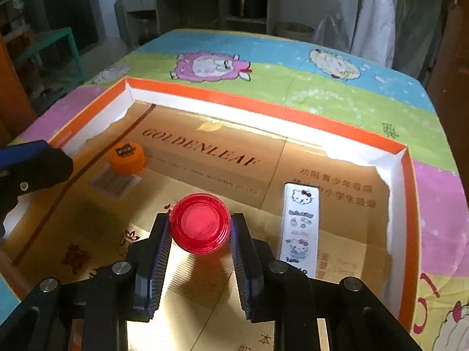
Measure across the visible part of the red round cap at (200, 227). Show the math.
Physical size: about 3.0 cm
Edge pixels: (200, 193), (200, 254)
Size in pixels = 254 - 193 = 61 px
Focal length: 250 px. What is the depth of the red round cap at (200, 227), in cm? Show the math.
Depth = focal length * physical size / size in pixels = 250 * 3.0 / 61 = 12.3 cm
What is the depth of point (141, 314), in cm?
6.6
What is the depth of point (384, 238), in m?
0.136
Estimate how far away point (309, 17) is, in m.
1.556
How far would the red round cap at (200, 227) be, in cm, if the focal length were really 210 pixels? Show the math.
Depth = focal length * physical size / size in pixels = 210 * 3.0 / 61 = 10.3 cm
